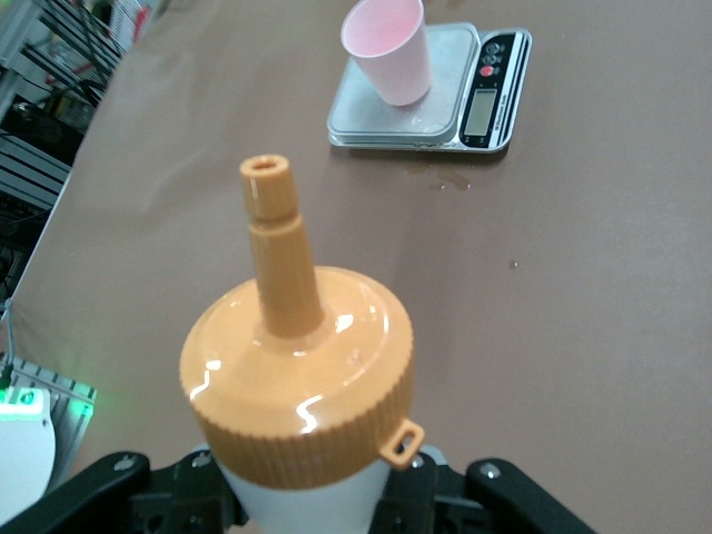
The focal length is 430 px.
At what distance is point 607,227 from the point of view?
1.211 ft

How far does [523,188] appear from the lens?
1.346ft

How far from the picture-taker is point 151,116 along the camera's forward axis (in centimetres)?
68.4

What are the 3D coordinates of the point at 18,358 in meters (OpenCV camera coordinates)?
(-0.489, 0.129, 0.612)

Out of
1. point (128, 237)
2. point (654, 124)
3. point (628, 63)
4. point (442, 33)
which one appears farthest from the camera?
point (128, 237)

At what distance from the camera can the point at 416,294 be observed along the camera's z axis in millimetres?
415

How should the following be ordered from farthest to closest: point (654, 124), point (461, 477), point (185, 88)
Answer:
point (185, 88)
point (654, 124)
point (461, 477)

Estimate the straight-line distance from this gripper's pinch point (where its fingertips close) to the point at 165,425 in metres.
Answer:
0.388

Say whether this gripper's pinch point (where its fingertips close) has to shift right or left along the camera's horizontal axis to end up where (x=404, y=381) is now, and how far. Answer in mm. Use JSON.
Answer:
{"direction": "right", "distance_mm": 20}

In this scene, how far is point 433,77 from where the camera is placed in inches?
17.65

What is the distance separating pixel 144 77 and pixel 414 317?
0.649m

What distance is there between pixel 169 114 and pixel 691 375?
72.0 centimetres

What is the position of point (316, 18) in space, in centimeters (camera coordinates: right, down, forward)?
(-6.1, -35.9, 61.3)

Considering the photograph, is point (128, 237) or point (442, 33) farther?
point (128, 237)

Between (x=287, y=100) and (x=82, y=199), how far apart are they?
0.378 meters

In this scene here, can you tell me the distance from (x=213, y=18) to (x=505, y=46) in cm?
51.2

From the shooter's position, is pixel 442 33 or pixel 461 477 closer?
pixel 461 477

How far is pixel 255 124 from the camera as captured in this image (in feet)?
1.920

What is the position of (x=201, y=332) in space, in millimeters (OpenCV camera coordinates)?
(-35, 14, 95)

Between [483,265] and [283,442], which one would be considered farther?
[483,265]

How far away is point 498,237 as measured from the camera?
1.324ft

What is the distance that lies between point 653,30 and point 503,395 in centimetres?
37.9

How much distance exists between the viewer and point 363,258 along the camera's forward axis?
45.0 cm

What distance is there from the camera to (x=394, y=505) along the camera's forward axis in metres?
0.092

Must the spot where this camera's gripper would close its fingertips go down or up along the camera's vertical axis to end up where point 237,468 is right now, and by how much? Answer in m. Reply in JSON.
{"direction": "up", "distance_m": 0.018}

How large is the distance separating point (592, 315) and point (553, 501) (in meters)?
0.291

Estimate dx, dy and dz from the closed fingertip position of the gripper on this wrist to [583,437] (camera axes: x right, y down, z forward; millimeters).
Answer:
(182, 69, 161)
